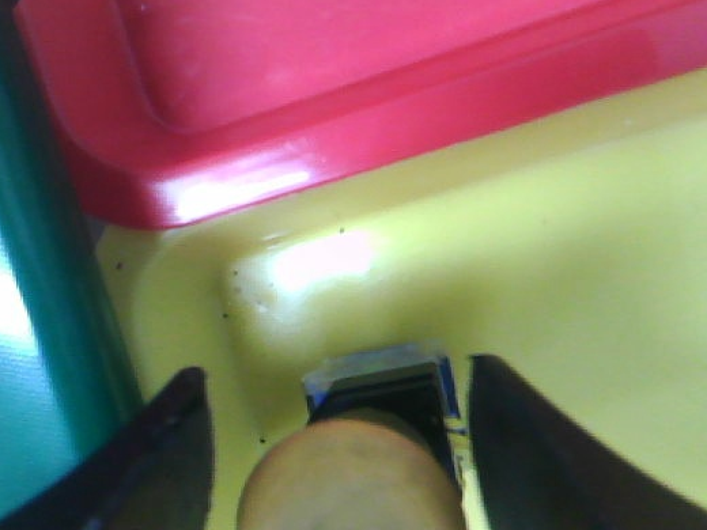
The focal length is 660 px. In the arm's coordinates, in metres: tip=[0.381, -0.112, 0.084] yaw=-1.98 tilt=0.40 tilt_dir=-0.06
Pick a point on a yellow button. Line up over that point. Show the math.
Yellow button: pixel (359, 504)
Spot straight below the gripper: (345, 413)
Gap right in the picture ≈ 0.003 m
Gap up in the picture ≈ -0.013 m
Picture right, in the arm's axes = (cos(yaw), sin(yaw)) = (cos(-1.98), sin(-1.98)) = (-0.398, -0.917)
Picture up, in the arm's axes = (-sin(yaw), cos(yaw)) = (0.917, -0.398)
Move = gap right × picture right + gap up × picture up = 0.003 × (-0.398, -0.917) + (-0.013) × (0.917, -0.398) = (-0.013, 0.002) m
Target = tip + move = (0.381, -0.112) + (-0.013, 0.002) = (0.368, -0.110) m
Length of the move = √((-0.013)² + 0.002²) = 0.013 m
Already lined up (within 0.02 m)? 0.013 < 0.02, so yes
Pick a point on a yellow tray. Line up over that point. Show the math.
Yellow tray: pixel (608, 275)
Spot straight below the gripper: (345, 413)
Gap right in the picture ≈ 0.062 m
Gap up in the picture ≈ 0.018 m
Picture right, in the arm's axes = (cos(yaw), sin(yaw)) = (cos(-1.98), sin(-1.98)) = (-0.398, -0.917)
Picture up, in the arm's axes = (-sin(yaw), cos(yaw)) = (0.917, -0.398)
Move = gap right × picture right + gap up × picture up = 0.062 × (-0.398, -0.917) + 0.018 × (0.917, -0.398) = (-0.008, -0.064) m
Target = tip + move = (0.381, -0.112) + (-0.008, -0.064) = (0.373, -0.176) m
Length of the move = √((-0.008)² + (-0.064)²) = 0.064 m
Already lined up (within 0.02 m)? 0.064 ≥ 0.02, so no
